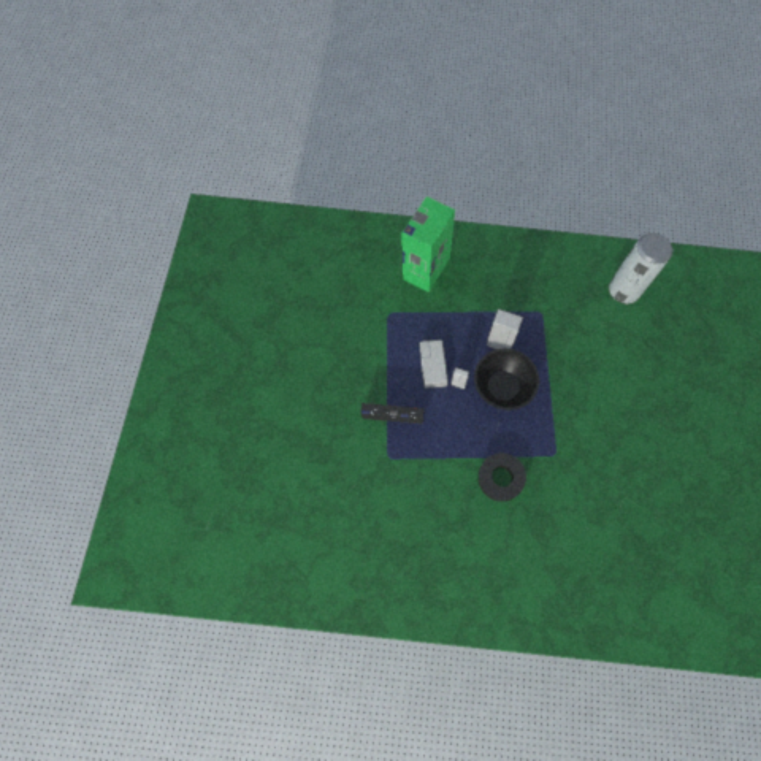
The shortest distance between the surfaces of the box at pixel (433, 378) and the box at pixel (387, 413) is 0.043 meters.
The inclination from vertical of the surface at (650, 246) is 89°.
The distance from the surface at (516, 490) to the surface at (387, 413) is 0.219 meters.
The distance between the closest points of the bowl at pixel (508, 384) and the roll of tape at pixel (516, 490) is 0.064 meters.
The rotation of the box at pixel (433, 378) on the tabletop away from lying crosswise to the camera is 85°.
